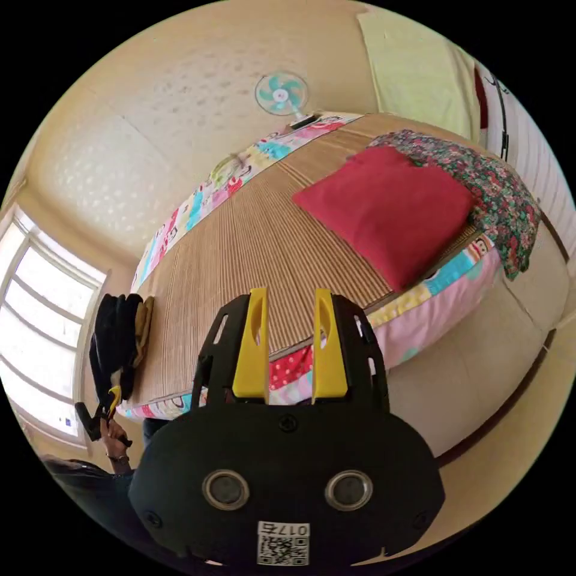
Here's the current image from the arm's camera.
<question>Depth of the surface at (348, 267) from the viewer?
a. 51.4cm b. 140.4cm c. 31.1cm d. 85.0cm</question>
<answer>c</answer>
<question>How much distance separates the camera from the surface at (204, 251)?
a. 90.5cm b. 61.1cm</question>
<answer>b</answer>
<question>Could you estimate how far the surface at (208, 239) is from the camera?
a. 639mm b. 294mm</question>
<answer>a</answer>
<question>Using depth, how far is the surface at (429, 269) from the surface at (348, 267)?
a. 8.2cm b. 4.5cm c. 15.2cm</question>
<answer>c</answer>
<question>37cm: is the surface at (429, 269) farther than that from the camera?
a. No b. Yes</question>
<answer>a</answer>
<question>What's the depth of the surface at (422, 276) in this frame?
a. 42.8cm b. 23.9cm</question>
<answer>b</answer>
